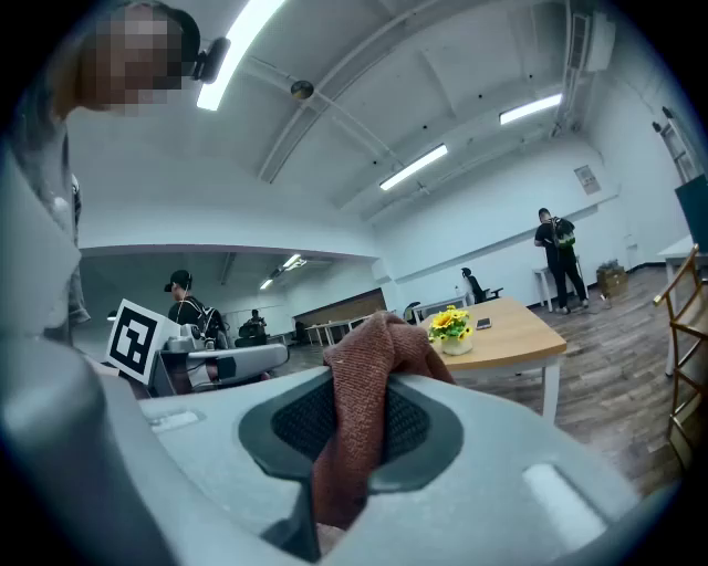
- Could you check if the surface at x=367, y=226 is closer to the camera than 9 feet?
- No.
- Could you check if the surface at x=360, y=167 is closer to the camera than 4.8 feet?
- No.
- Could you check if the surface at x=253, y=362 is closer to the camera than 1 foot?
- Yes.
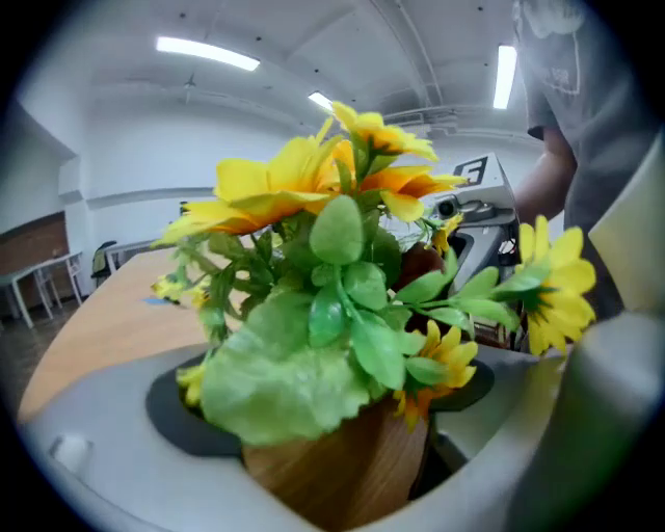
- Could you check if the surface at x=443, y=163 is closer to the camera than 20 feet?
- Yes.
- Could you check if the surface at x=271, y=145 is closer to the camera than 20 feet?
- Yes.
- Could you check if the surface at x=215, y=141 is closer to the camera than 4.8 feet?
- No.
